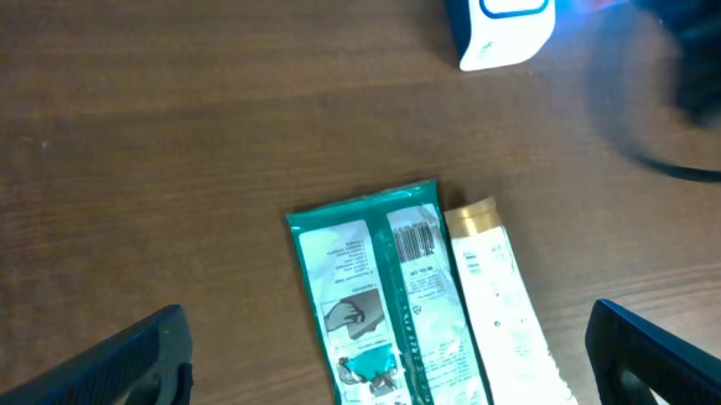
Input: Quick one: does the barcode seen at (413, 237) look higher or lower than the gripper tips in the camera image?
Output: Higher.
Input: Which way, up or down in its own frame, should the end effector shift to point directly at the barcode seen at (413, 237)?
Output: Down.
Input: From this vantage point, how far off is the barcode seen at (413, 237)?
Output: Roughly 37.3 cm.
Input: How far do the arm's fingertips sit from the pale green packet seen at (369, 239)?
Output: Roughly 27.0 cm.
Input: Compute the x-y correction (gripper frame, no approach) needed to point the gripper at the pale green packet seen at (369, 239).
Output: Left: 2.0 cm / down: 13.4 cm.
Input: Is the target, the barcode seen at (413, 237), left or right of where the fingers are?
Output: Right.
